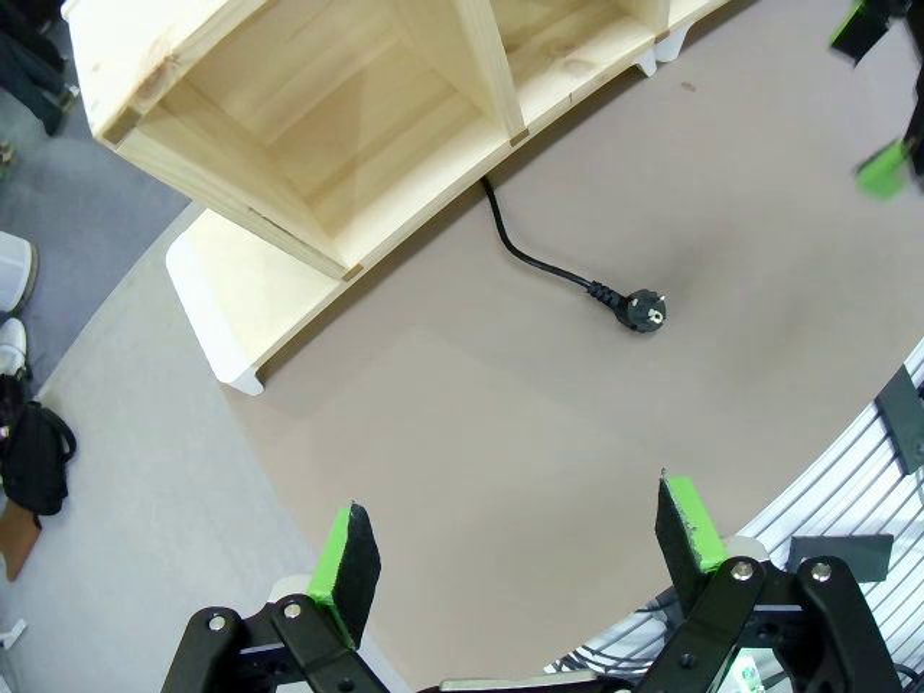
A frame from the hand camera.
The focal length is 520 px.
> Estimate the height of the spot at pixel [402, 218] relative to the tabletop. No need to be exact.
7 centimeters
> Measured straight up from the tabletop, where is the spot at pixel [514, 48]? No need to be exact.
7 centimeters
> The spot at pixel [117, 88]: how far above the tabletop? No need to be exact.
34 centimeters
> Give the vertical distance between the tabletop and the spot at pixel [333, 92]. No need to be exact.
7 centimeters
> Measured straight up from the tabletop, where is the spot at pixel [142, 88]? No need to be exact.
34 centimeters
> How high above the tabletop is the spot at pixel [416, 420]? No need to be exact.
0 centimeters
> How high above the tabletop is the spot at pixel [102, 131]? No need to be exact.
34 centimeters
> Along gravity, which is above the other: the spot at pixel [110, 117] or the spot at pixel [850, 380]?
The spot at pixel [110, 117]
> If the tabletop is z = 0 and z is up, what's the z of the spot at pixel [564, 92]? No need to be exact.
7 centimeters
